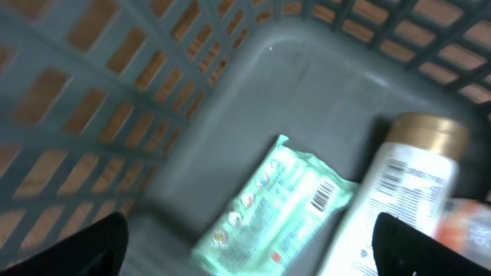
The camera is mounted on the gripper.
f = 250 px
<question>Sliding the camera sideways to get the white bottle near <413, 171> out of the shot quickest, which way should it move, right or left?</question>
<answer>left</answer>
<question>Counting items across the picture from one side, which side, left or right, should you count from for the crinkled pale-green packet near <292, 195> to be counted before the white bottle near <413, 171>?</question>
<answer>left</answer>
